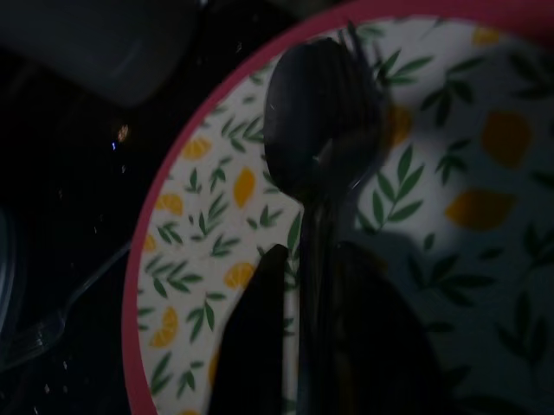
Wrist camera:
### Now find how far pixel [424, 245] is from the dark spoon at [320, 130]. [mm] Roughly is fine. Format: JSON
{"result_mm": 52}

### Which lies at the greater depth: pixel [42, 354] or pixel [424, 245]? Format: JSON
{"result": "pixel [42, 354]"}

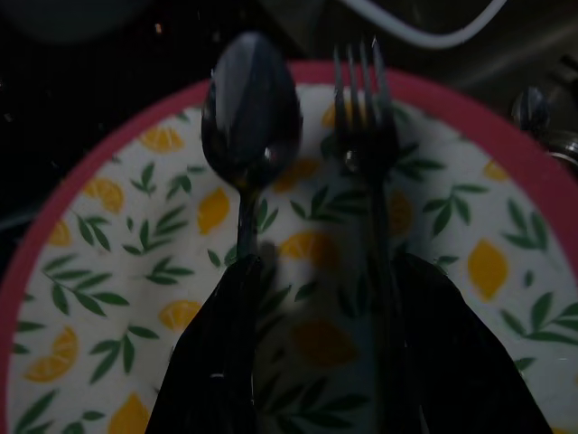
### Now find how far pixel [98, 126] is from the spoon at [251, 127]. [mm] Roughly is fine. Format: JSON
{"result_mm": 96}

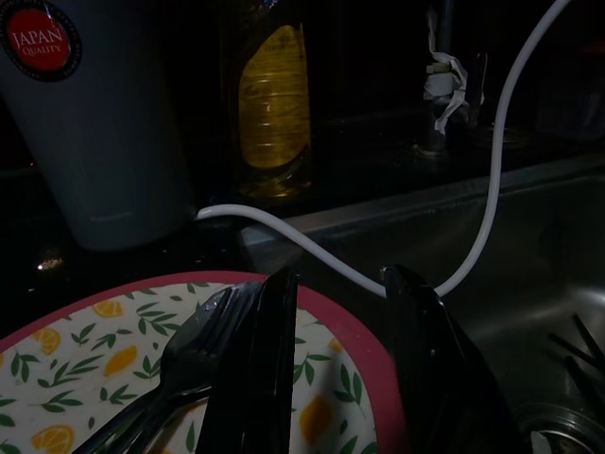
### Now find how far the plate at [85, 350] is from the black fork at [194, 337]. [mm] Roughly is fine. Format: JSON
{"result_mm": 61}

